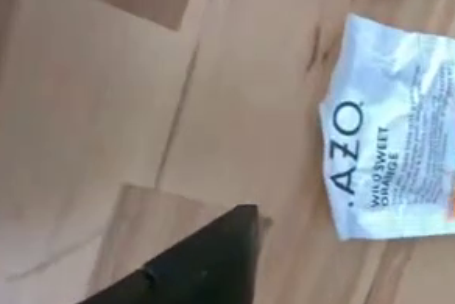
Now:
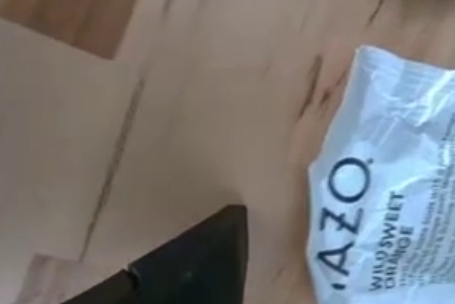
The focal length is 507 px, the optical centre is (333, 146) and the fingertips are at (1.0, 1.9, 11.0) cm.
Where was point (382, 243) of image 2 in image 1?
[376, 167]
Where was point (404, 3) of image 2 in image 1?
out of view
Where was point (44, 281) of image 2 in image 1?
[130, 207]
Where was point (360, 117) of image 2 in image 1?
[352, 69]
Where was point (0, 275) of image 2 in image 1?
[98, 204]
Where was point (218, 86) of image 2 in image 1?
[251, 49]
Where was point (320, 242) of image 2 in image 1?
[331, 167]
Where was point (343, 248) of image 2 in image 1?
[348, 172]
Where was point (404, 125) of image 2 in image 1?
[383, 74]
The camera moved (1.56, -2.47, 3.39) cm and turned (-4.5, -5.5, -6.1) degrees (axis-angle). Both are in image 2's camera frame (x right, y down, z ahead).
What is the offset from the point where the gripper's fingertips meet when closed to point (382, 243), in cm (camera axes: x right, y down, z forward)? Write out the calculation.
Match in image 1: (376, 167)
Lens distortion: small
With the camera's turn undone = (376, 167) rotated by (4.5, 5.5, 6.1) degrees = (425, 134)
Disparity in y = 134 - 243 = -109 px
Pixels from centre = 134 - 146 = -12 px
Depth = (focal length · move down - pixels from centre · move ahead) / disparity = (507 · (-2.47) - (-12) · 3.39) / (-109) = (-1252.29 - (-40.68)) / (-109) = -1211.61 / (-109) = 11.1 cm
Right of the camera = (x - centre x) · depth / focal length = (382 - 333) · 11.1 / 507 = 1.1 cm
Down from the camera = (y - centre y) · depth / focal length = (243 - 146) · 11.1 / 507 = 2.1 cm
From the fingertips = (right, down, depth) - fingertips = (1.1, 2.1, 11.1) - (1.0, 1.9, 11.0) = (0.1, 0.2, 0.1) cm
Between the fingers? yes
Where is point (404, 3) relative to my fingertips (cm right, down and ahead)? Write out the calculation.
Match in image 1: out of view, so can't triangulate
Depth ≈ 10.1 cm
Right of the camera = (x - centre x) · depth / focal length = (404 - 333) · 10.1 / 507 = 1.4 cm
Down from the camera = (y - centre y) · depth / focal length = (3 - 146) · 10.1 / 507 = -2.8 cm
From the fingertips = (right, down, depth) - fingertips = (1.4, -2.8, 10.1) - (1.0, 1.9, 11.0) = (0.4, -4.7, -0.9) cm
Between the fingers? no
